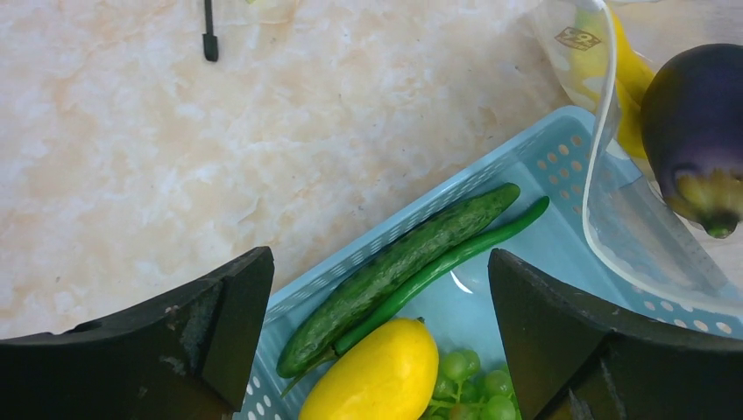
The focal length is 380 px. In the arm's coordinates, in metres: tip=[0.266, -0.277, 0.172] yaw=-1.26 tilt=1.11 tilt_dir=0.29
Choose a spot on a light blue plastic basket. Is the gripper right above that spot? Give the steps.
Light blue plastic basket: pixel (561, 162)
Going straight down, the gripper lands at: (372, 278)
Offset right in the image ≈ 0.138 m
Offset up in the image ≈ 0.084 m
Image right, in the arm's axes = (cos(yaw), sin(yaw)) = (cos(-1.26), sin(-1.26)) = (0.306, -0.952)
Image up, in the arm's axes = (-sin(yaw), cos(yaw)) = (0.952, 0.306)
Move = offset right · image right + offset up · image up = 0.138 · (0.306, -0.952) + 0.084 · (0.952, 0.306) = (0.122, -0.106) m
Target = tip + move = (0.266, -0.277) + (0.122, -0.106) = (0.388, -0.383) m
Distance to move = √(0.122² + (-0.106)²) = 0.162 m
Lined up (within 0.02 m)? 0.162 ≥ 0.02, so no
